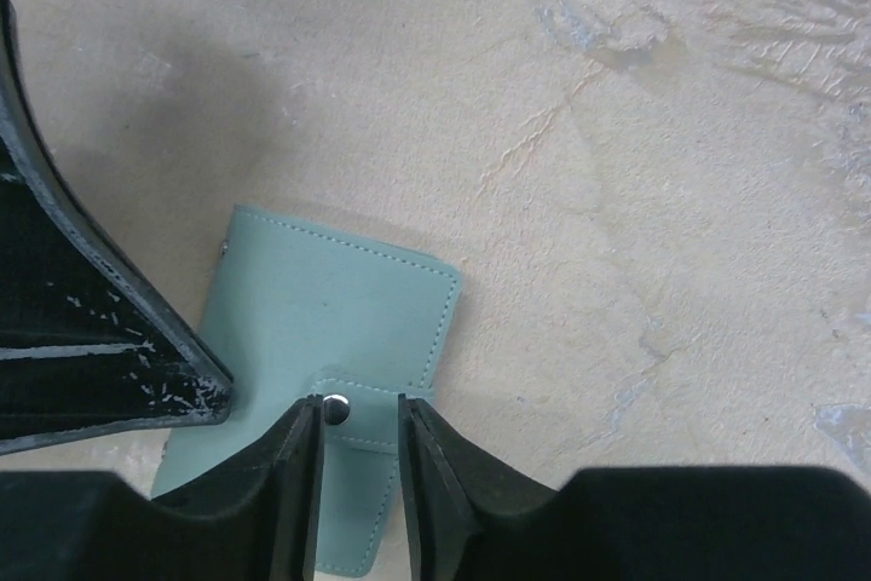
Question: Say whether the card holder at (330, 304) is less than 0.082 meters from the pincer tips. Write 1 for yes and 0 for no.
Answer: 1

